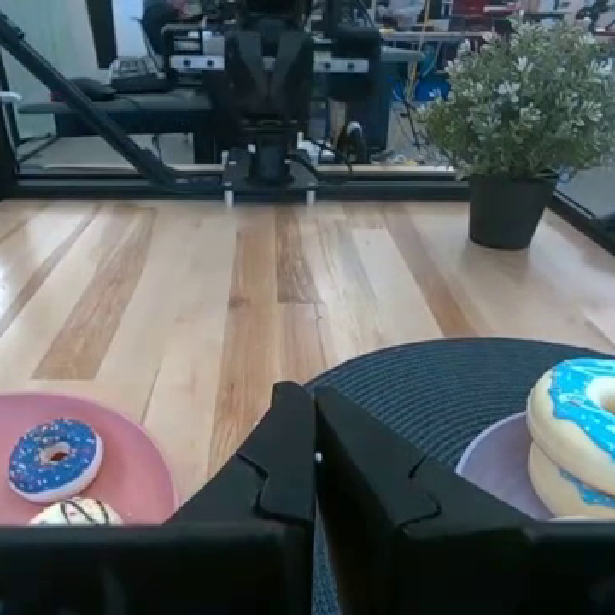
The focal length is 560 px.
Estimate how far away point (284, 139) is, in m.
0.706
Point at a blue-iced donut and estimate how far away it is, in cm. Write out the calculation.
Location: (57, 455)
Opposite edges: (11, 460), (101, 460)
Span in the image = 101 - 11 = 90 px
Actual span ≈ 4.7 cm
Depth = focal length · actual span / span in the image = 560 · 4.7 / 90 = 29.2 cm
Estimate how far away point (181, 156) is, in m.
1.148
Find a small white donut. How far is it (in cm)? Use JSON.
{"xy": [573, 501], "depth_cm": 25.7}
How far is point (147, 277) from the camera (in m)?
0.530
